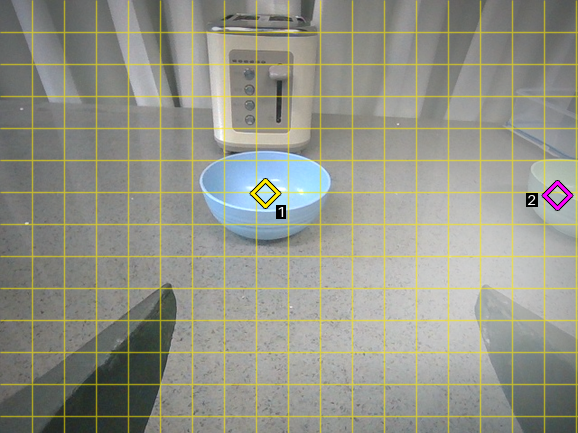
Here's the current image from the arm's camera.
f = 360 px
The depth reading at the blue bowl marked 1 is 45 centimetres.
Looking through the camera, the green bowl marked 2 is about 39 centimetres away.
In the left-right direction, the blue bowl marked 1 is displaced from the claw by 4 centimetres left.
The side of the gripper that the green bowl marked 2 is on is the right.
